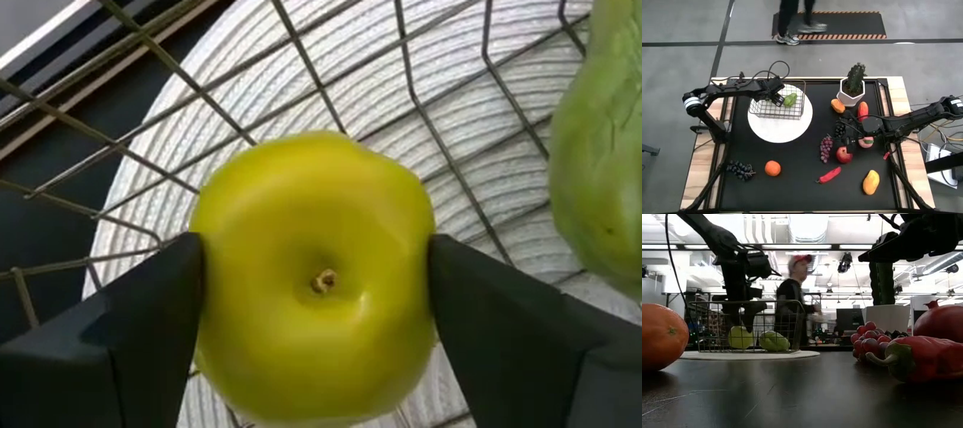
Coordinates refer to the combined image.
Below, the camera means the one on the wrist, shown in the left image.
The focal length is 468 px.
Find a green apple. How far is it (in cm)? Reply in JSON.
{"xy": [313, 296], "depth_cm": 10.3}
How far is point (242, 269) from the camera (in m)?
0.101
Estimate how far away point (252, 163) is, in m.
0.110
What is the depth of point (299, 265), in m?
0.103
